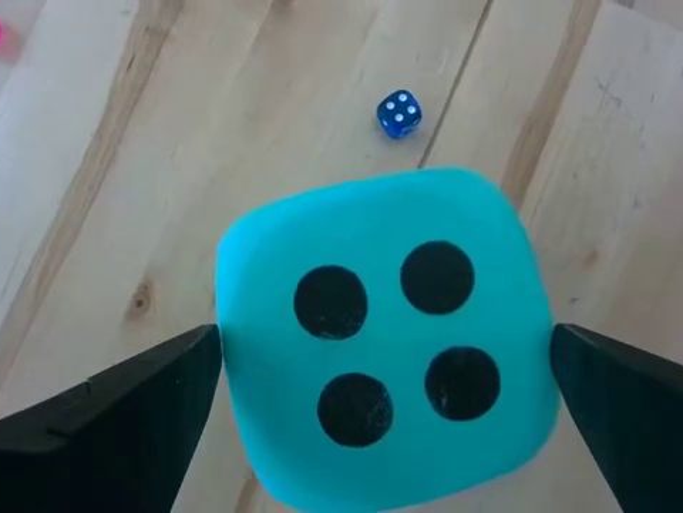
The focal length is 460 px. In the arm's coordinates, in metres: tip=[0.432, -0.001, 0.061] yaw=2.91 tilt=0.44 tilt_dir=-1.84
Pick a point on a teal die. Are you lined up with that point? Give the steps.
Teal die: at (386, 318)
Spot straight below the gripper: (388, 340)
Offset right in the picture ≈ 0.000 m
Offset up in the picture ≈ 0.005 m
Picture right, in the arm's axes = (cos(yaw), sin(yaw)) = (cos(2.91), sin(2.91)) = (-0.973, 0.230)
Picture up, in the arm's axes = (-sin(yaw), cos(yaw)) = (-0.230, -0.973)
Move = offset right * picture right + offset up * picture up = 0.000 * (-0.973, 0.230) + 0.005 * (-0.230, -0.973) = (-0.001, -0.005) m
Target = tip + move = (0.432, -0.001) + (-0.001, -0.005) = (0.431, -0.006) m
Distance to move = sqrt((-0.001)^2 + (-0.005)^2) = 0.005 m
Lined up (within 0.02 m)? 0.005 < 0.02, so yes
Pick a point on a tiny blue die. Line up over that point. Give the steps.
Tiny blue die: at (397, 109)
Spot straight below the gripper: (388, 340)
Offset right in the picture ≈ 0.011 m
Offset up in the picture ≈ 0.084 m
Picture right, in the arm's axes = (cos(yaw), sin(yaw)) = (cos(2.91), sin(2.91)) = (-0.973, 0.230)
Picture up, in the arm's axes = (-sin(yaw), cos(yaw)) = (-0.230, -0.973)
Move = offset right * picture right + offset up * picture up = 0.011 * (-0.973, 0.230) + 0.084 * (-0.230, -0.973) = (-0.030, -0.079) m
Target = tip + move = (0.432, -0.001) + (-0.030, -0.079) = (0.402, -0.080) m
Distance to move = sqrt((-0.030)^2 + (-0.079)^2) = 0.085 m
Lined up already (within 0.02 m)? 0.085 >= 0.02, so no
